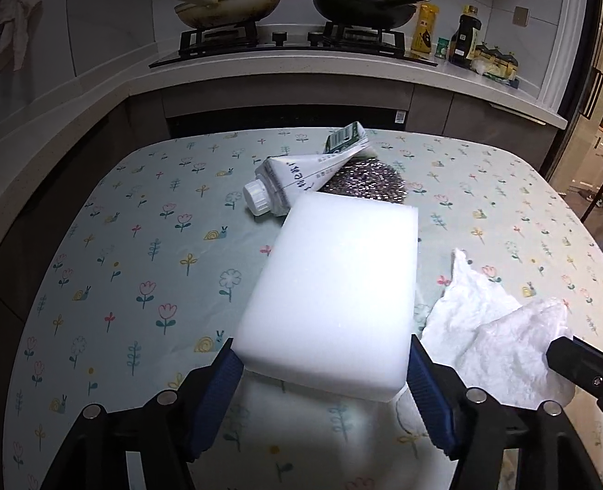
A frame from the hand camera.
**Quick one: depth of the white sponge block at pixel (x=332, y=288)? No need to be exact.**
~0.12 m.

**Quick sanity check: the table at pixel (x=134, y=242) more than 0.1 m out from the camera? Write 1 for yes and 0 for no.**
1

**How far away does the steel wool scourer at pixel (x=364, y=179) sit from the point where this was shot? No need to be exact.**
~0.22 m.

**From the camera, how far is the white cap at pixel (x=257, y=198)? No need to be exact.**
~0.22 m.

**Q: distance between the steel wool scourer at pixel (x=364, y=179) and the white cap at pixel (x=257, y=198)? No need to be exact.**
~0.09 m.

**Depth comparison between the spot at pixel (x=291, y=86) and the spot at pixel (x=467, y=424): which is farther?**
The spot at pixel (x=291, y=86).

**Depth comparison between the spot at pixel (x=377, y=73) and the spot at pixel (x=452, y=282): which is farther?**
The spot at pixel (x=377, y=73).

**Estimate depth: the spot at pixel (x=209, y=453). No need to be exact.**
~0.12 m.

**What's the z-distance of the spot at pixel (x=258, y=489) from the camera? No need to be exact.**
~0.10 m.

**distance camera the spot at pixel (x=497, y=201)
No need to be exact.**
~0.27 m.

